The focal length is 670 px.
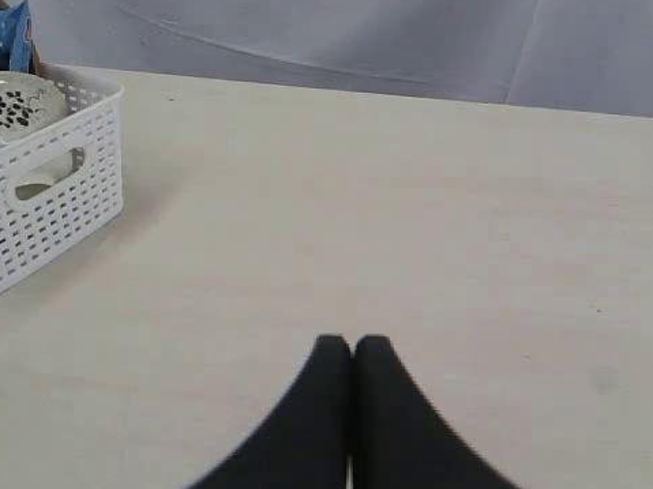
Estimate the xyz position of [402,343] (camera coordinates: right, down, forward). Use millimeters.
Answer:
(43, 56, 383)

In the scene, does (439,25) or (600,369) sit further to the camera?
(439,25)

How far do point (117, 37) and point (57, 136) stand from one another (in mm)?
602

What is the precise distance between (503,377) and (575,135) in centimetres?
31.9

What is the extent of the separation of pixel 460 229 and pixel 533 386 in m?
0.145

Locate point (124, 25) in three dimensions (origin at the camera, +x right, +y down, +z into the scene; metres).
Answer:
(-0.280, -0.305, 0.928)

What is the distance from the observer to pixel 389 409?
0.090m

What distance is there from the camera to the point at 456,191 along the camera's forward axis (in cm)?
51.8

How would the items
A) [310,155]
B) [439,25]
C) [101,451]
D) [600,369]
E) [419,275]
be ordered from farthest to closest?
[439,25] > [310,155] > [419,275] > [600,369] > [101,451]

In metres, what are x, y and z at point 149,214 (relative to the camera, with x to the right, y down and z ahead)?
(-0.127, -0.022, 0.483)

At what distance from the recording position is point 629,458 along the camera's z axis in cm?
32.5

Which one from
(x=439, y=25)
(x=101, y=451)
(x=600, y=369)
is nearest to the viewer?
(x=101, y=451)

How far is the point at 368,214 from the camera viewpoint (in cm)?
48.9

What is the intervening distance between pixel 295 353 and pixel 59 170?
0.193m

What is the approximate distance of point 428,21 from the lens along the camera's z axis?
2.680 ft

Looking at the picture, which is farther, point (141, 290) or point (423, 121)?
point (423, 121)

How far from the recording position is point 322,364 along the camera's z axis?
0.105 meters

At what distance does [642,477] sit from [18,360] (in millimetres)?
318

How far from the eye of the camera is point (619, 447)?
1.082 ft

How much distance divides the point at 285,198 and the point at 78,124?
15.7 cm

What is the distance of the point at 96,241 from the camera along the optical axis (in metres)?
0.455

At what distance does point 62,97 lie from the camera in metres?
0.440

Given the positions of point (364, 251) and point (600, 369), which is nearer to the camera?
point (600, 369)
